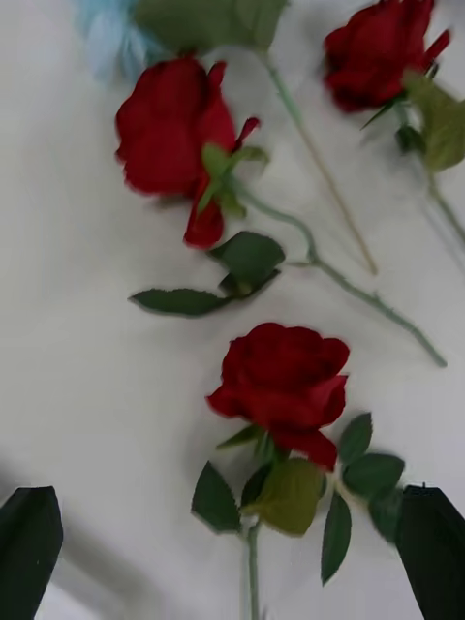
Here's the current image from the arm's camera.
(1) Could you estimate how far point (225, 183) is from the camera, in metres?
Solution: 0.239 m
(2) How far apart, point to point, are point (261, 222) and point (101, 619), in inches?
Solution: 10.9 in
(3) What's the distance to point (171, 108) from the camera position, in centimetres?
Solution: 19.5 cm
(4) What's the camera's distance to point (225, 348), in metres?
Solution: 0.266 m
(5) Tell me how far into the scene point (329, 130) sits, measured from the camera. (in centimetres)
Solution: 29.4 cm
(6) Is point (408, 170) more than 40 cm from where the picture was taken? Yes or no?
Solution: no
